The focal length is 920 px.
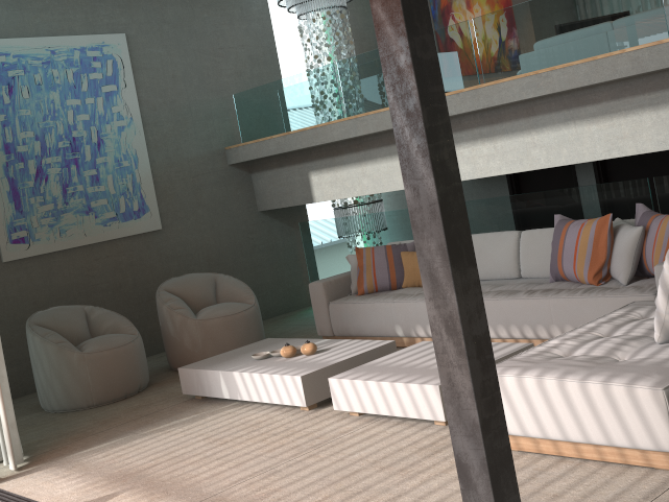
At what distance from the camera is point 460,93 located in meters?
7.64

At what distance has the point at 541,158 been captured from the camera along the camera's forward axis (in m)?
7.56

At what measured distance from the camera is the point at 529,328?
6.48m

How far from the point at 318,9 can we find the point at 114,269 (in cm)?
421

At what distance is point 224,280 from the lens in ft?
28.7

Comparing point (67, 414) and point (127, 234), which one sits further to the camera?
point (127, 234)

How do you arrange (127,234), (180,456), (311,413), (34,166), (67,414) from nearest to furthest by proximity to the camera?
(180,456) → (311,413) → (67,414) → (34,166) → (127,234)

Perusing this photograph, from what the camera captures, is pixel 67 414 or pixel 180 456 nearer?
pixel 180 456

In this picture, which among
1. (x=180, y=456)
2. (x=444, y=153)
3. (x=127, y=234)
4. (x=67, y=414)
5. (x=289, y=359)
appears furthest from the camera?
(x=127, y=234)

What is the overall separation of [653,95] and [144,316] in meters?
5.27

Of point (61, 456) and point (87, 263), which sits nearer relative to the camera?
point (61, 456)

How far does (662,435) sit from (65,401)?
4881 millimetres

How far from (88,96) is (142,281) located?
6.33 feet

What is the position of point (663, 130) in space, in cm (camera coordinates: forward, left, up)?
(677, -239, 88)

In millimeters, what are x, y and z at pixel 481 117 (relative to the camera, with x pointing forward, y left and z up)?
(7896, -1260, 1147)

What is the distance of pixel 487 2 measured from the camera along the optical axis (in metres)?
12.6

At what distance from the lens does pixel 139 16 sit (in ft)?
31.0

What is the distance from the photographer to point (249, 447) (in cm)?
549

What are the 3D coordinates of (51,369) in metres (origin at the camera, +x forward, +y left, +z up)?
(7.33, 2.25, -0.94)

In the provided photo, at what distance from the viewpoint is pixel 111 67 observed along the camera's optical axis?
9153 millimetres

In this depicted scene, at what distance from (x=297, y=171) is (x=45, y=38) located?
9.49ft

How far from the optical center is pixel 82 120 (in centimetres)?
891

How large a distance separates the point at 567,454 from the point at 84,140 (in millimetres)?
6096
